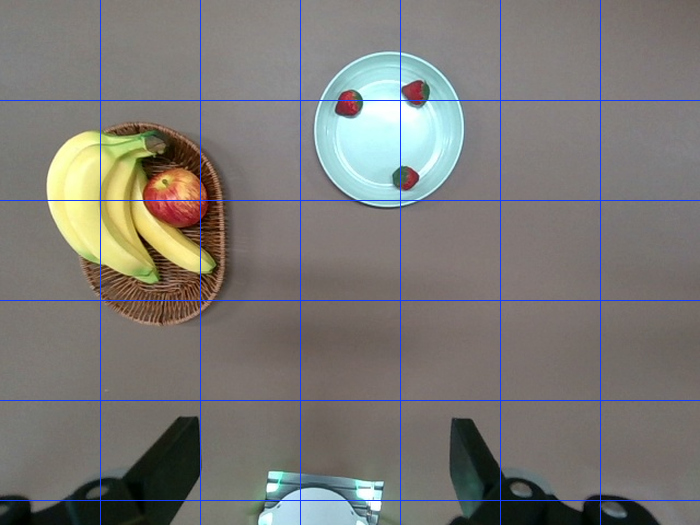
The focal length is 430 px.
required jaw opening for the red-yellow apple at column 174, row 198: 7.8cm.
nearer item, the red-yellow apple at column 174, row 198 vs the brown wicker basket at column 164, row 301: The red-yellow apple.
